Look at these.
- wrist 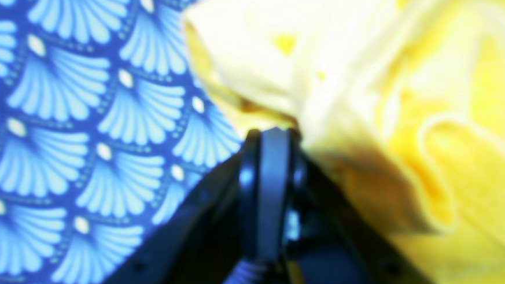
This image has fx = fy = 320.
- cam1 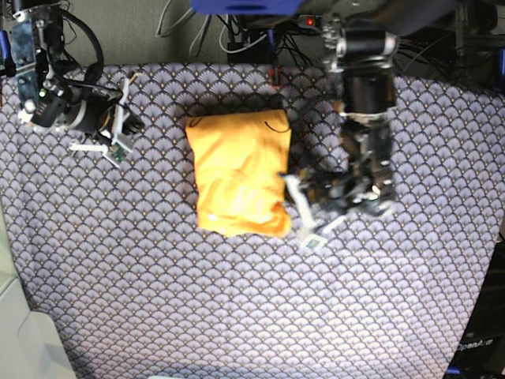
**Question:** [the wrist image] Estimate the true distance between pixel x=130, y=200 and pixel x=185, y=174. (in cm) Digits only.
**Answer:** 2.4

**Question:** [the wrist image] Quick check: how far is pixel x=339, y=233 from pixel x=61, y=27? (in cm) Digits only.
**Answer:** 12.2

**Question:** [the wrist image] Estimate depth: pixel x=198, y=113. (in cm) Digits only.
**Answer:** 13.3

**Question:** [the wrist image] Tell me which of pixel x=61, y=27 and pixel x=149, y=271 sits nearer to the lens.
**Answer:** pixel x=149, y=271

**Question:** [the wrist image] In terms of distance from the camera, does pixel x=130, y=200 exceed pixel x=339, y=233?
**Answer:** Yes

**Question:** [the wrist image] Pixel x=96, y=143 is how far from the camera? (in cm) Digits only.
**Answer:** 12.6

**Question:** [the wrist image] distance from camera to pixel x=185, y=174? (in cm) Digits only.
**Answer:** 13.2

